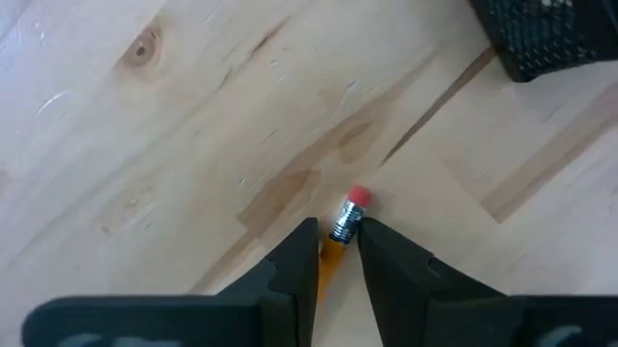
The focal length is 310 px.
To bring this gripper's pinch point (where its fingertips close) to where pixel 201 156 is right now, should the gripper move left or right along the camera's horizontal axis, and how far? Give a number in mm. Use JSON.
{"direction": "left", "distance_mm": 48}

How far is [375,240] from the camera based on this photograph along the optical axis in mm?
86

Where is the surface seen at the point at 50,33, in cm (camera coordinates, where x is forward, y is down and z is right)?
(10.2, -4.7, -8.6)

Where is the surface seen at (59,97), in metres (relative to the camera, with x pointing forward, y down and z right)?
(0.105, -0.027, -0.086)

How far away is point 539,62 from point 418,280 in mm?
70

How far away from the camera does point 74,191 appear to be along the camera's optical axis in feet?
0.363

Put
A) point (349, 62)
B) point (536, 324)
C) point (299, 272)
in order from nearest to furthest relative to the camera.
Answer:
point (536, 324) < point (299, 272) < point (349, 62)

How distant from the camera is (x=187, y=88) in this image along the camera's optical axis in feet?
0.336

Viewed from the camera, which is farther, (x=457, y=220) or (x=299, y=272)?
(x=457, y=220)

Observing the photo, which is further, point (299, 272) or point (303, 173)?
point (303, 173)

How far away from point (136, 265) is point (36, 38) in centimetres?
8.4

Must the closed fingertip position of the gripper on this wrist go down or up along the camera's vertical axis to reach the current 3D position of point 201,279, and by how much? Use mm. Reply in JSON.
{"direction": "down", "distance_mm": 19}

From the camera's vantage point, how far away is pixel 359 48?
9.8cm

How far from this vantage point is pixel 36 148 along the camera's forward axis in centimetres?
10.9

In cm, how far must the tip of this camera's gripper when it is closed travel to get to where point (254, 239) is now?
3.0

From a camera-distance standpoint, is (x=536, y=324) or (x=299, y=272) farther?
(x=299, y=272)

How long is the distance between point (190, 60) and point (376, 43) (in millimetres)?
60

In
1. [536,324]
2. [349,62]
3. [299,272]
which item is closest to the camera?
[536,324]

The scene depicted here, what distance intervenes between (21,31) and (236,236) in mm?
98

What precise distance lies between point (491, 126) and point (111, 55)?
126 mm

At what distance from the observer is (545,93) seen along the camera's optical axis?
3.81 inches

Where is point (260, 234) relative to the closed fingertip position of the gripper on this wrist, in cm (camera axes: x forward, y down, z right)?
(0.0, 0.1, -2.8)

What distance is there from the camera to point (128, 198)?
0.361ft

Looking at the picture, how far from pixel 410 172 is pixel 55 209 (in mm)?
127

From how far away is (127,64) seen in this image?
102 millimetres

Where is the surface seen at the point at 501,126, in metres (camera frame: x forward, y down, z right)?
(0.099, -0.016, 0.061)

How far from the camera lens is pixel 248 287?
0.198 ft
